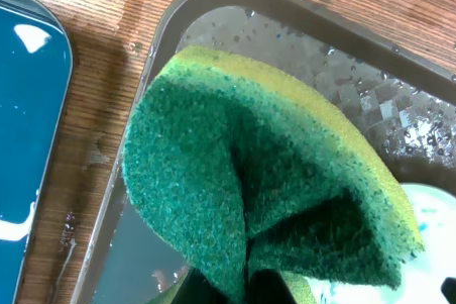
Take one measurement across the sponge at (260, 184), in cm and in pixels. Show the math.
Physical size ≈ 6.4 cm
Endpoints: (155, 78), (358, 283)
Size in the image = √((358 - 155)² + (283 - 78)²) = 289 px
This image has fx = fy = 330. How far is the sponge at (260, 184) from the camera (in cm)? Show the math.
Distance = focal length · physical size / size in the image = 330 · 6.4 / 289 = 7.3 cm
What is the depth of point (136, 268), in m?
0.218
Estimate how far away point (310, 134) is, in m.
0.071
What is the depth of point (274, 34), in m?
0.194
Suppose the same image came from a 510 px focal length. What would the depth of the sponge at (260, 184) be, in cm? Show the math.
Distance = focal length · physical size / size in the image = 510 · 6.4 / 289 = 11.3 cm
